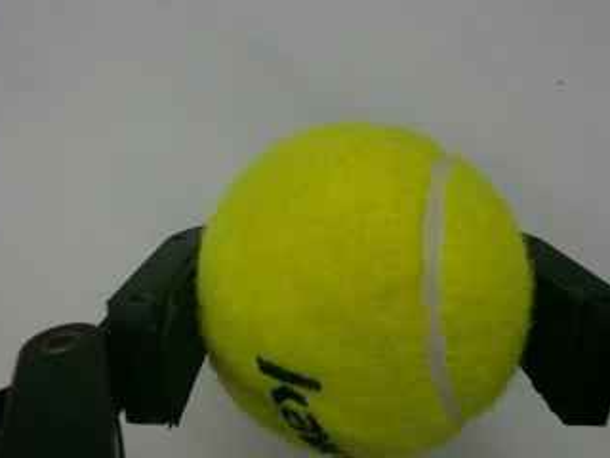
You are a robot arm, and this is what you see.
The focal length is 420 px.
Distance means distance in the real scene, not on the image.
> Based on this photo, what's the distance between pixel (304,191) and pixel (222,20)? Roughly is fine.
17 centimetres.
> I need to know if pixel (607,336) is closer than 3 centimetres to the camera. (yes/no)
No.
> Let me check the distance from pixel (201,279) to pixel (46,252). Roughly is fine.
13 centimetres.
